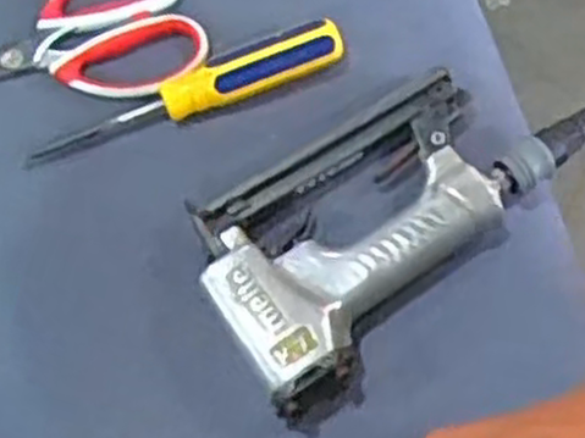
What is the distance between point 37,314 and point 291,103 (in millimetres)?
193

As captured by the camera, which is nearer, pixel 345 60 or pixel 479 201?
pixel 479 201

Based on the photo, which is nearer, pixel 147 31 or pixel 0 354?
pixel 0 354

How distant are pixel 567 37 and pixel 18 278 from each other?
40.58 inches

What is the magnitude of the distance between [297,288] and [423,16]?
0.211m

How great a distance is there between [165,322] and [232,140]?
4.59 inches

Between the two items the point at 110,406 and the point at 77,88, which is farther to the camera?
the point at 77,88

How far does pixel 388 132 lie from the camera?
58.9 cm

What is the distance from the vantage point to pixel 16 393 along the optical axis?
0.553 metres

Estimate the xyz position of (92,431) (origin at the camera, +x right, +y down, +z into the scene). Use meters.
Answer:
(-0.108, 0.115, 0.548)

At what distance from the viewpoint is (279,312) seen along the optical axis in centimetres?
52.9

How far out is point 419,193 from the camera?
1.927 ft

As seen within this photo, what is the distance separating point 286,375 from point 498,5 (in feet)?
3.449

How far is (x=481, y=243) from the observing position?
57.9cm

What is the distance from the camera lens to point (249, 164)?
0.599 meters

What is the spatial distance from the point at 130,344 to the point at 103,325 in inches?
0.76

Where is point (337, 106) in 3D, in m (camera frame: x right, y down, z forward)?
(0.028, -0.070, 0.606)

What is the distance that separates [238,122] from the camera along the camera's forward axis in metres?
0.606

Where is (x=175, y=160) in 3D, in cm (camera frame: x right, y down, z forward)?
(-7.0, -3.5, 59.8)

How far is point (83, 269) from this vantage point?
58.3cm

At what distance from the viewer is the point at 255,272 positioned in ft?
1.769
